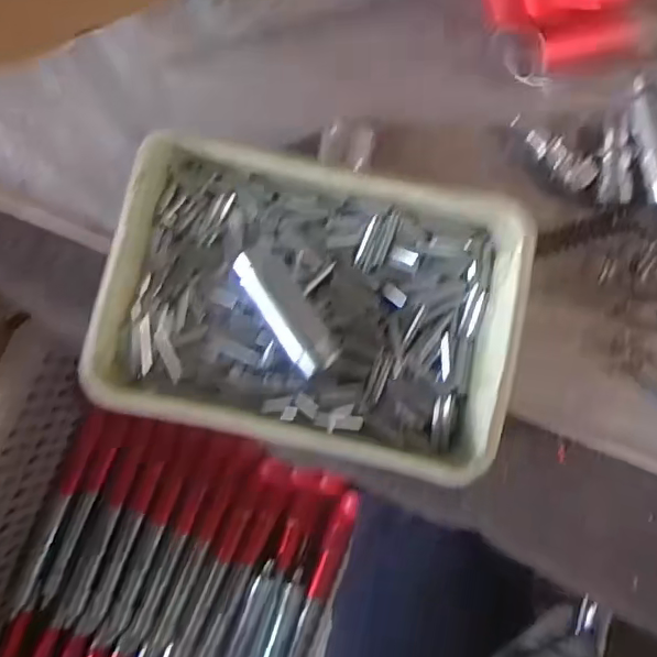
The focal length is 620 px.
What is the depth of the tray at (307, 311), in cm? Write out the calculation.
Opposite edges: (105, 263), (517, 356)
Real size ≈ 21.6 cm
Apparent size = √((517 - 105)² + (356 - 263)²) = 422 px
Distance = focal length · real size / apparent size = 620 · 21.6 / 422 = 31.7 cm
